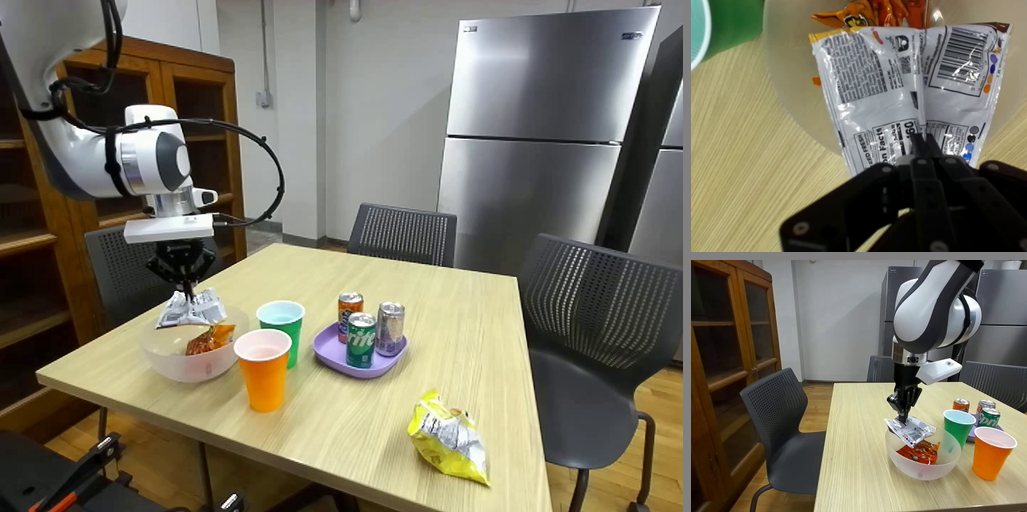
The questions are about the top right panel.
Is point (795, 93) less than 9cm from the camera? no
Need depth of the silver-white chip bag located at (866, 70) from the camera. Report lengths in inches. approx. 6.4in
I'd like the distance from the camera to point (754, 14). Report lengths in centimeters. approx. 22.9cm
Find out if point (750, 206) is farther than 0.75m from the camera no
